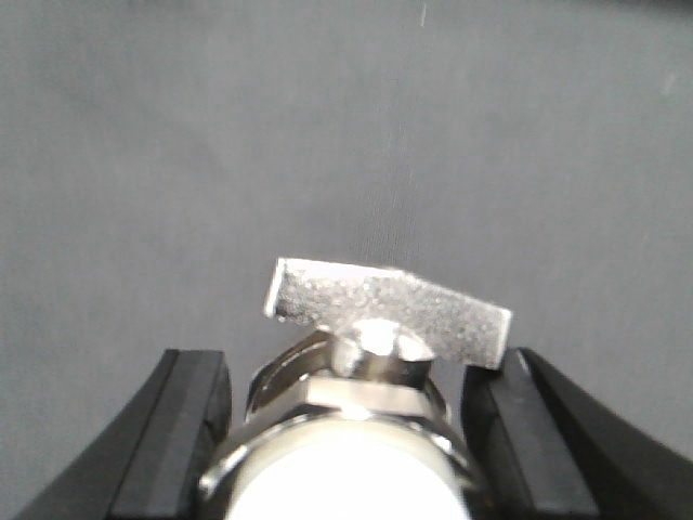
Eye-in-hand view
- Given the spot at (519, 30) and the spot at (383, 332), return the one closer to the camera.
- the spot at (383, 332)
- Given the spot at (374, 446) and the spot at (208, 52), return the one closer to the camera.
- the spot at (374, 446)
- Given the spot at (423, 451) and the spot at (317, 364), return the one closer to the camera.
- the spot at (423, 451)
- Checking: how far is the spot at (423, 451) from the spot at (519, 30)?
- 0.651 meters
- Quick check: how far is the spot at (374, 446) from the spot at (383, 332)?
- 0.025 meters
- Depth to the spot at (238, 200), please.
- 0.507 meters
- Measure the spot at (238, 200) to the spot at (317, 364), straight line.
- 0.417 meters
